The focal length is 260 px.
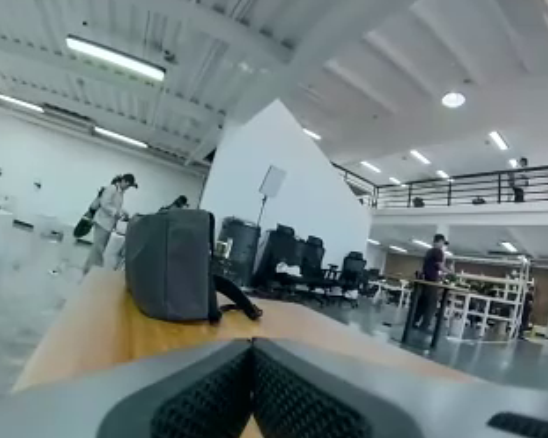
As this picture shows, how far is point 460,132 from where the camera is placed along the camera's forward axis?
3.553 metres

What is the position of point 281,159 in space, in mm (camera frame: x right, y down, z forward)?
(114, -924, 4023)

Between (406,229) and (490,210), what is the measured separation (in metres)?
1.742

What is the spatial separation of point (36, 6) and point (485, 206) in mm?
7548

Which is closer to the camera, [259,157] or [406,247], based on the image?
[259,157]

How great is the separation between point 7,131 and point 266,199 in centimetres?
511.6

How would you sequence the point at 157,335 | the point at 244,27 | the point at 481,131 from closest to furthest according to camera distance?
the point at 157,335, the point at 244,27, the point at 481,131

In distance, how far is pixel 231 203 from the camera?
11.901 feet

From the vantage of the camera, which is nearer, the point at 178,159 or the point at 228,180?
the point at 228,180

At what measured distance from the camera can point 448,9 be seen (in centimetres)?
188.3

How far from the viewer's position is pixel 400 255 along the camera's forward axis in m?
5.437

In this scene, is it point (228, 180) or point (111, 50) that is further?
point (228, 180)

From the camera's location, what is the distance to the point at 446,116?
3.516 meters

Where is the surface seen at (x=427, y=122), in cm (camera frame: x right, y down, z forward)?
(240.0, -148.2, 371.8)

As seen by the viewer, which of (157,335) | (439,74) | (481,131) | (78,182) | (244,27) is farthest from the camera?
(78,182)

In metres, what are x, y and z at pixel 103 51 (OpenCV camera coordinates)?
(-1.709, -1.709, 2.092)

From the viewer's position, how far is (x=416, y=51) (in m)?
2.528

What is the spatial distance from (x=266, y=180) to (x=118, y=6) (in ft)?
8.381

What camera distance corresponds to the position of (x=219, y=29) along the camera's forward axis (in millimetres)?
1981

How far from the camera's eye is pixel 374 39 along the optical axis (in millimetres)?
2518

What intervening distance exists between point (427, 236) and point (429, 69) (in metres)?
3.437

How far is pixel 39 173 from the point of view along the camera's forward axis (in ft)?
12.563

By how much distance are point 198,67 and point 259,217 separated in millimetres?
2168
